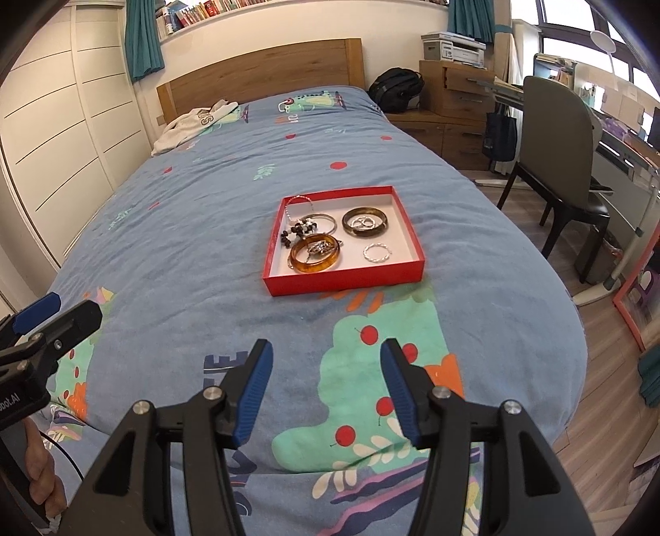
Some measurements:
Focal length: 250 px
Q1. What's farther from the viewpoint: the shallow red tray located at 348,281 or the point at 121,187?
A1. The point at 121,187.

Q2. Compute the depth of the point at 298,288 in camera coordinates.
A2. Approx. 0.323 m.

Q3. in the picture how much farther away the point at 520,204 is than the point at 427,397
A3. Approx. 1.210 m.

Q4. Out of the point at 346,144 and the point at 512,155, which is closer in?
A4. The point at 346,144.

